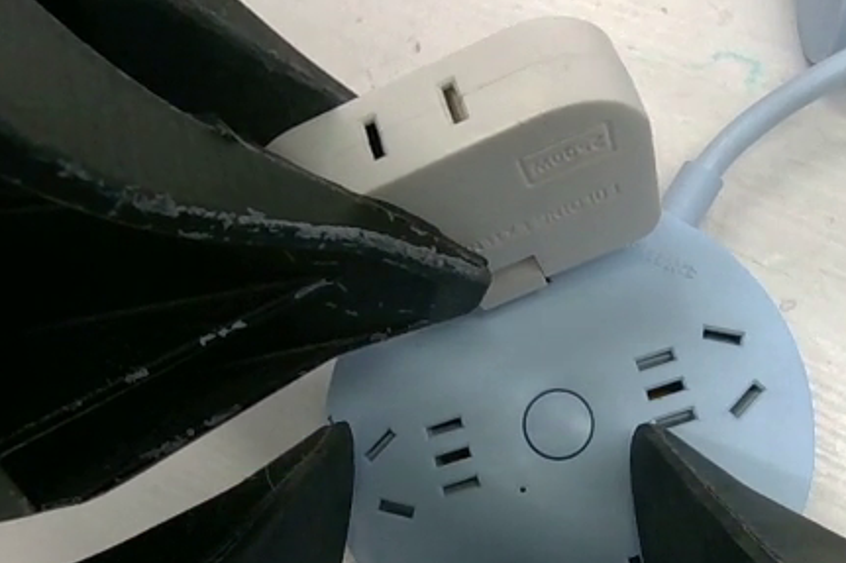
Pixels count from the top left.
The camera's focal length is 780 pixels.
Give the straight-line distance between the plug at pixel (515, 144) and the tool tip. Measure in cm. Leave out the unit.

6.2

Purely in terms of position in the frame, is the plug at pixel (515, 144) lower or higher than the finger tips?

higher

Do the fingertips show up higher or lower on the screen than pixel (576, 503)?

higher

